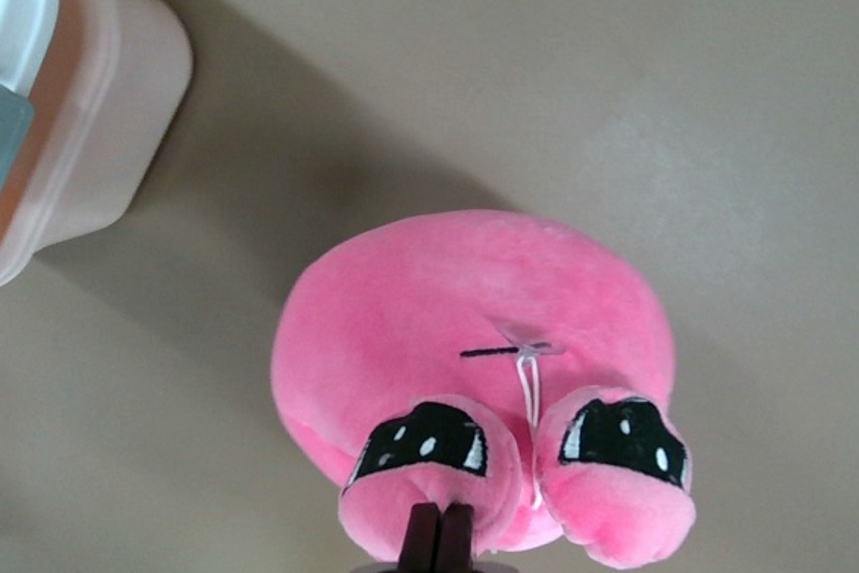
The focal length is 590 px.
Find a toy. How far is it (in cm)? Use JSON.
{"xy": [479, 335], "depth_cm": 21.6}
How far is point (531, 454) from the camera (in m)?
0.196
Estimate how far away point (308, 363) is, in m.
0.227
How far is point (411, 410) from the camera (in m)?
0.189
